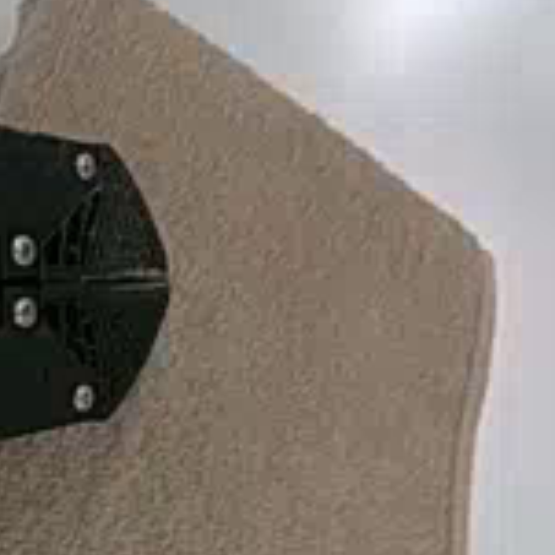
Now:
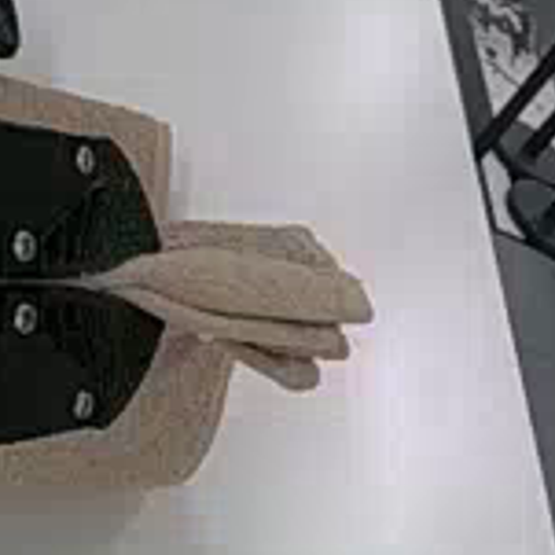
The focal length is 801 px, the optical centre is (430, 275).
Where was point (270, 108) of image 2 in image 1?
[518, 167]
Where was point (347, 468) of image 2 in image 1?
out of view
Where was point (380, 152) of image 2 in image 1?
out of view
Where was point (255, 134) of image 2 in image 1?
[504, 204]
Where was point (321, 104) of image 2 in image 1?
out of view
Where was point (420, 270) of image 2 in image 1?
out of view
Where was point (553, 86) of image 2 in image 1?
out of view
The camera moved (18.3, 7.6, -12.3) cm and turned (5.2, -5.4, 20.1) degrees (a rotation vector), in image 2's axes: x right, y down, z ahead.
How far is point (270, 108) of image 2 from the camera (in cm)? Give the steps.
Match in image 1: (518, 167)
Lens distortion: small
Corrected for the turn = (518, 167) rotated by (-5.2, 5.4, -20.1) degrees = (562, 201)
Shift in x = 562 − 270 = 292 px
Pixels from centre = 562 − 430 = 132 px
Depth = (focal length × move right − pixels from centre × move ahead) ÷ shift = (801 × 18.3 − 132 × (-12.3)) ÷ 292 = (14658.3 − (-1623.6)) ÷ 292 = 16281.9 ÷ 292 = 55.8 cm
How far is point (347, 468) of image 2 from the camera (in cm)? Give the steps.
Match in image 1: out of view, so can't triangulate
Depth ≈ 39.9 cm
